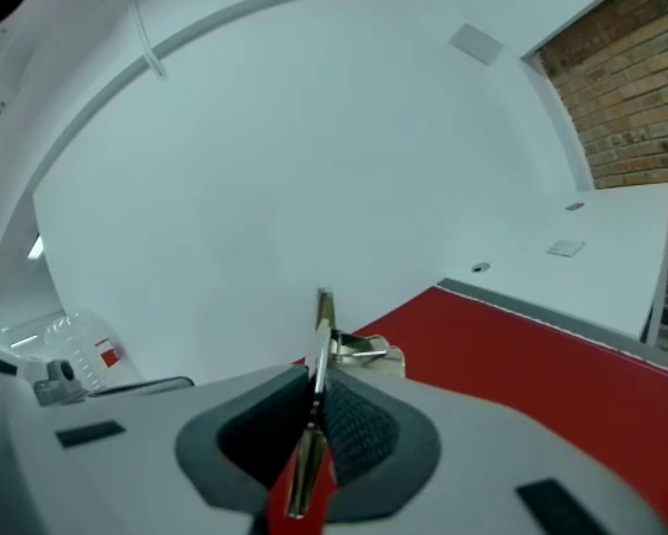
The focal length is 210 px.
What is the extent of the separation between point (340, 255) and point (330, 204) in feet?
0.567

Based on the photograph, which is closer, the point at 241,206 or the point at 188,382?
the point at 188,382

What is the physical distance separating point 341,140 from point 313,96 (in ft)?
0.642

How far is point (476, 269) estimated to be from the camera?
68.2cm

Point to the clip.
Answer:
(319, 351)

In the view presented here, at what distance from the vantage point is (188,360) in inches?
26.11

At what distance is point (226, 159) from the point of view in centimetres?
60.1

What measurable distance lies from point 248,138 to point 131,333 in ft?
2.947

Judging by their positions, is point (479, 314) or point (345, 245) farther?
point (345, 245)

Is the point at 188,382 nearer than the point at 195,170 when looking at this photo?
Yes

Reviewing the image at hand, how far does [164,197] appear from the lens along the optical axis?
0.581 metres

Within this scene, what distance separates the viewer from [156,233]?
592mm

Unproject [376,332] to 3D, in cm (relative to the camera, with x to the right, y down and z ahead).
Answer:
(13.9, 20.9, 66.8)

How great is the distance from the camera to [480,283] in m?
0.602

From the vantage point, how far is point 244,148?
60.6 centimetres

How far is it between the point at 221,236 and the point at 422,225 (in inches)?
27.19

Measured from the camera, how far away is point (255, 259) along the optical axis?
2.158ft

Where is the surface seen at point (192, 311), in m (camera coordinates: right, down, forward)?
(-0.500, 0.161, 0.645)
